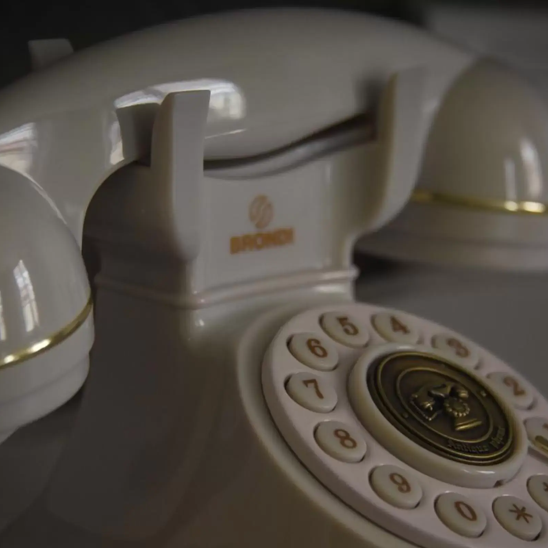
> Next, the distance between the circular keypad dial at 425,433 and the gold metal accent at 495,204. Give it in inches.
It's about 4 inches.
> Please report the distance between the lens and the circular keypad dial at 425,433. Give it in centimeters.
The depth is 41 centimeters.
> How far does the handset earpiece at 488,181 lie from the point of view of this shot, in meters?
Roughly 0.48 meters.
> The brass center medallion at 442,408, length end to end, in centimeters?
About 4 centimeters, I think.
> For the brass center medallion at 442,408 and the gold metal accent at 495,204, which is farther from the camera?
That's the gold metal accent.
